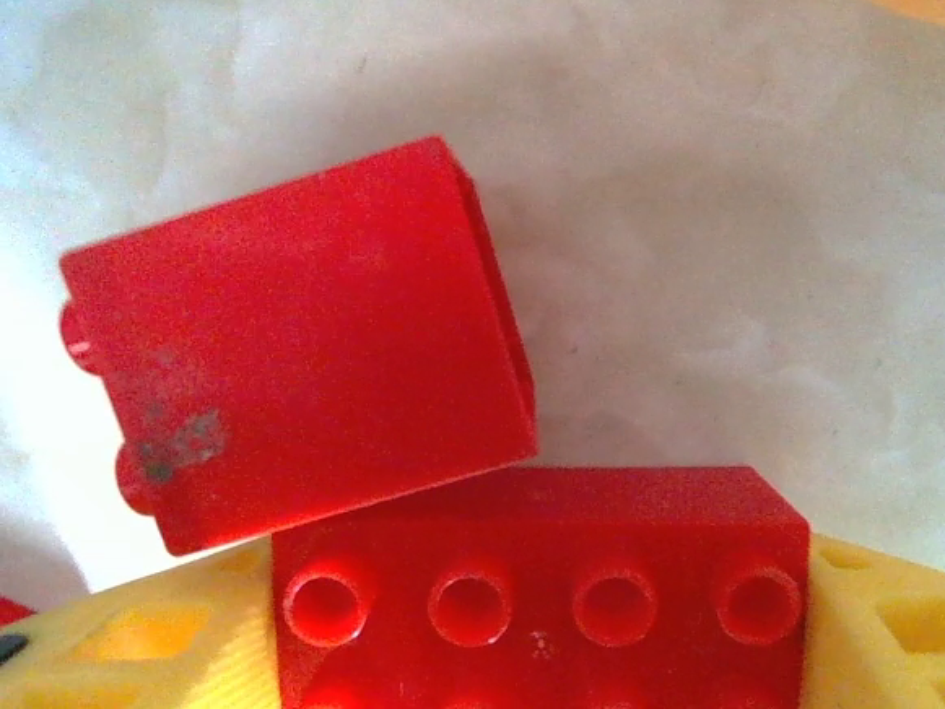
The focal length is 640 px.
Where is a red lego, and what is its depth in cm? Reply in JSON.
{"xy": [537, 581], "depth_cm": 7.0}
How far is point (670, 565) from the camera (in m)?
0.070
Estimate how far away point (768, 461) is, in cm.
9.3
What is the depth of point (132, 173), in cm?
8.9
